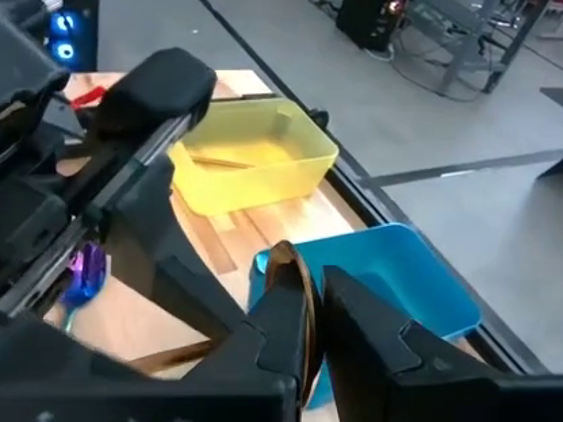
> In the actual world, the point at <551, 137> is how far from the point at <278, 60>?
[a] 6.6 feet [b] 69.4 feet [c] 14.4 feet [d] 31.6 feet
a
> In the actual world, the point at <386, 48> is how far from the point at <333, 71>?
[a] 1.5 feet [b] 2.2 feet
b
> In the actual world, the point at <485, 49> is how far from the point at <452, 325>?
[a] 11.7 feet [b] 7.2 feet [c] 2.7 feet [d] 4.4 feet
a
